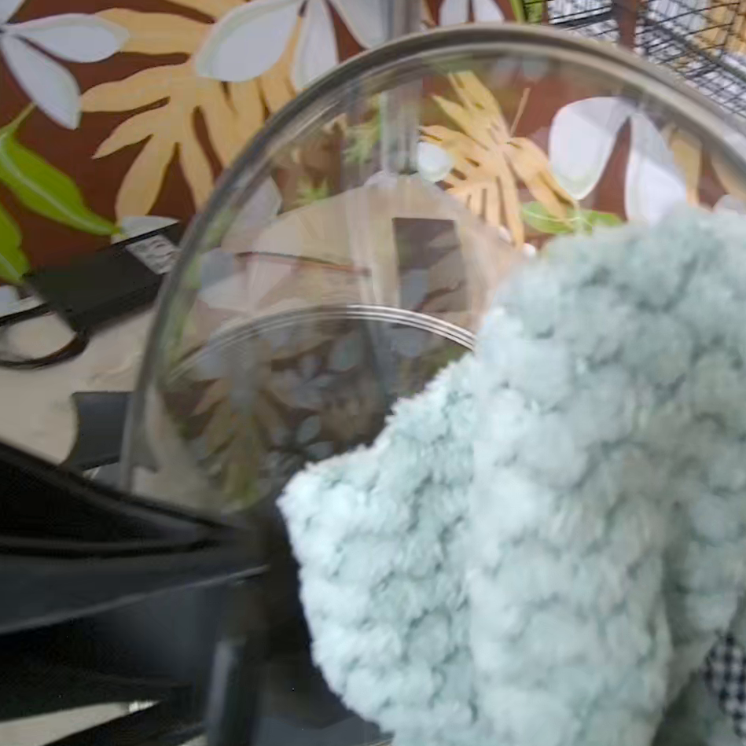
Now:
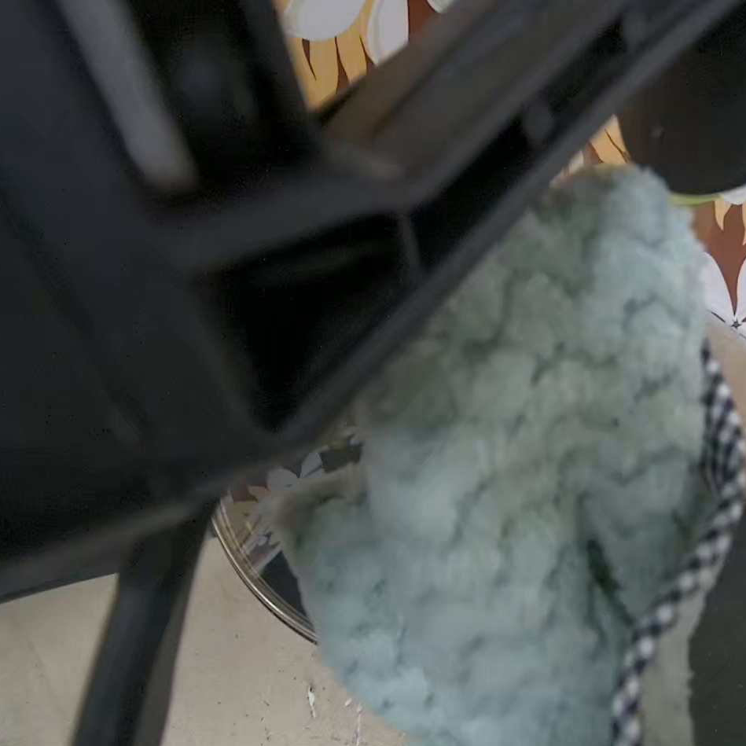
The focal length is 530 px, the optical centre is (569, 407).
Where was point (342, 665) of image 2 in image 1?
moved
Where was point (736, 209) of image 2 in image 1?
hidden
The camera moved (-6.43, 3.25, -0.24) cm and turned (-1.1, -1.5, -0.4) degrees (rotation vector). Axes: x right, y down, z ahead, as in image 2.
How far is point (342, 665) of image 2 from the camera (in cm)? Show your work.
Match in image 1: it moved, so can't triangulate
Depth: about 8.8 cm
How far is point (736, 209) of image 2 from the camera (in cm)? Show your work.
Match in image 1: hidden, so can't triangulate
Depth: about 58.8 cm
